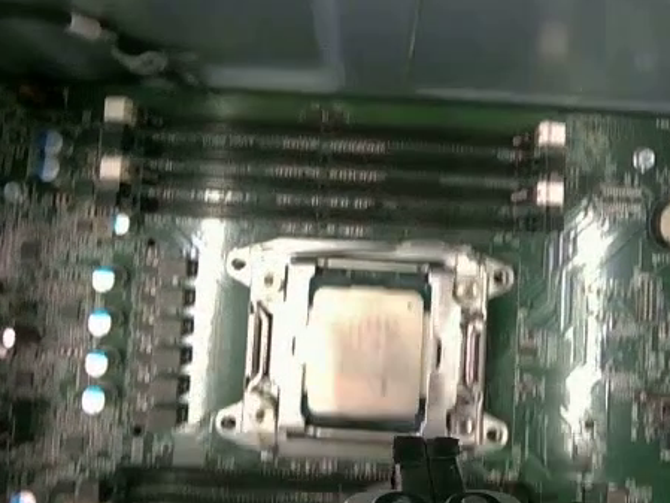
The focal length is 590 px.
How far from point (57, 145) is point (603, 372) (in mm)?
209

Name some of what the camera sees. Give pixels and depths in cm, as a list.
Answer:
- cpu cover [364,272]: 20.9 cm

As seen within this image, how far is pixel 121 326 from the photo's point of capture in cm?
21.7

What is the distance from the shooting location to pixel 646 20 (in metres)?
0.14

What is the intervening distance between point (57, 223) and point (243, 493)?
11.6cm

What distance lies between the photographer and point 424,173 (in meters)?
0.21

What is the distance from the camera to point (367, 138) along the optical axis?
213mm

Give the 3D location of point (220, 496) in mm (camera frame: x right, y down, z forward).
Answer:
(-39, 85, 211)

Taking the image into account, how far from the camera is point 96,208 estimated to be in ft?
0.72

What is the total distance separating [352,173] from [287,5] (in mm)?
71

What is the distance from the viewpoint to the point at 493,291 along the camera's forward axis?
0.686 ft

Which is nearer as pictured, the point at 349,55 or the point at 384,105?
the point at 349,55

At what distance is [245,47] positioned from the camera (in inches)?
7.46

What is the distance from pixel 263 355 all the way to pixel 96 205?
0.246 feet

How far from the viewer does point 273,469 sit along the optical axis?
21.1 cm

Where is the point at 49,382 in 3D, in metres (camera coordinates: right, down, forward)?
(-0.099, 0.046, 0.217)

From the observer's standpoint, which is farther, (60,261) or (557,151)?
(60,261)
